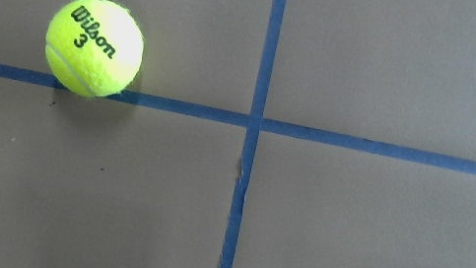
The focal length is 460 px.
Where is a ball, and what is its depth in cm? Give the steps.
Pixel: (94, 39)
Endpoints: (45, 37), (141, 57)
Size in pixels = sqrt((141 - 45)^2 + (57 - 37)^2) = 98 px
True size: about 6.6 cm
Depth = focal length * true size / size in pixels = 460 * 6.6 / 98 = 31.0 cm
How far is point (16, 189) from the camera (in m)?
0.358
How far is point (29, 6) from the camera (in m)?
0.367
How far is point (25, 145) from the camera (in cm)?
36.0
